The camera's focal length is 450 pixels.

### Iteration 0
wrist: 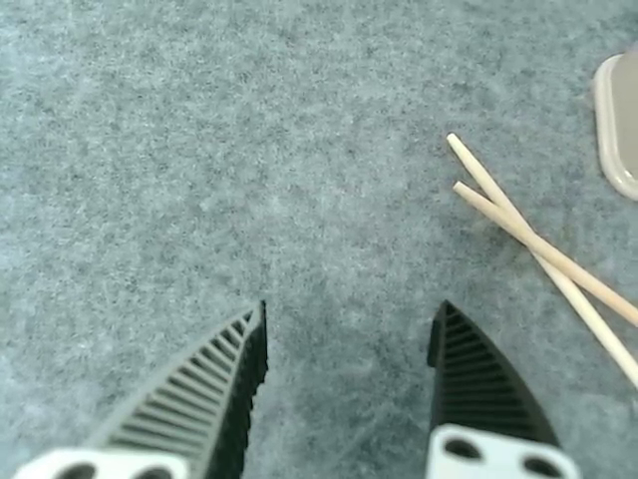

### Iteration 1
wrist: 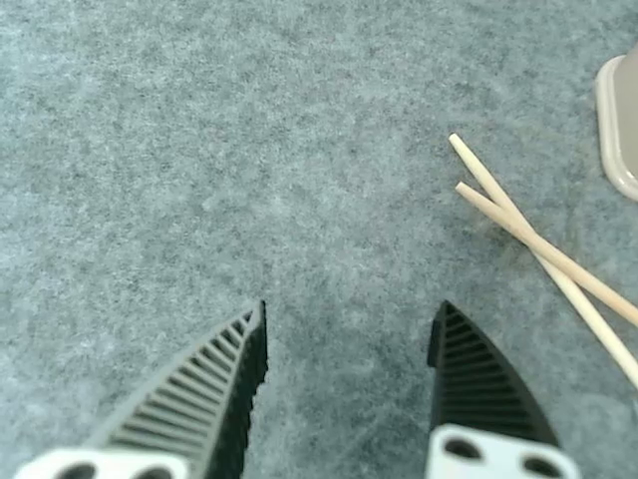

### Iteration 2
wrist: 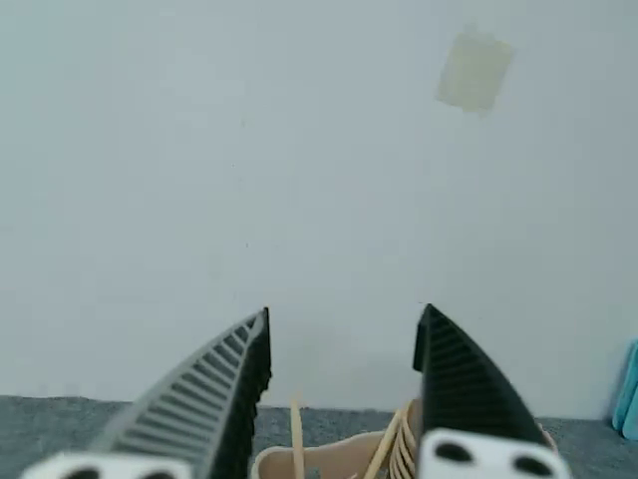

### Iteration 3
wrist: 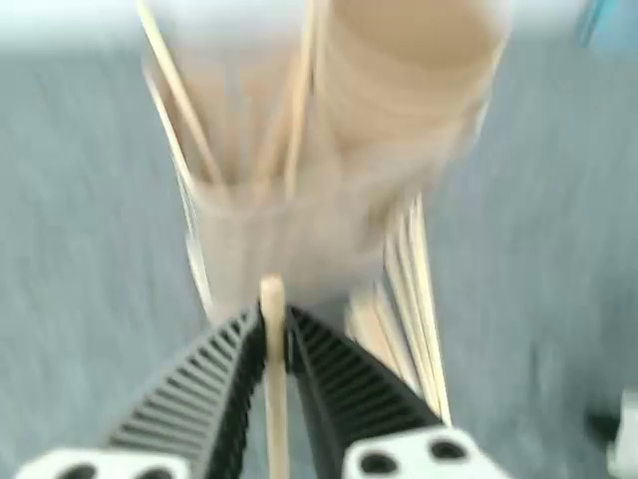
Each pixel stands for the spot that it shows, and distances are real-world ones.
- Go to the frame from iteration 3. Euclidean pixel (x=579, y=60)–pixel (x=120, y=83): 39.8 cm
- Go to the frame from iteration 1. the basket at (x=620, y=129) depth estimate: 16.2 cm
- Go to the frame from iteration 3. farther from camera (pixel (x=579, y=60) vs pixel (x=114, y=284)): Pixel (x=579, y=60)
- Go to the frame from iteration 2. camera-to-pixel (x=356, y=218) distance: 43.5 cm
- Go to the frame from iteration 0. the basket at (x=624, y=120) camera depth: 16.0 cm
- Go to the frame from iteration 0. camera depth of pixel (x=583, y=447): 14.6 cm
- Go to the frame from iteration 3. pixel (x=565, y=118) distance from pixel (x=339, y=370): 36.7 cm
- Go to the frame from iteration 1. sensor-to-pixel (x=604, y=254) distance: 15.9 cm
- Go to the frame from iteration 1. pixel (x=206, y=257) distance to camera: 15.8 cm
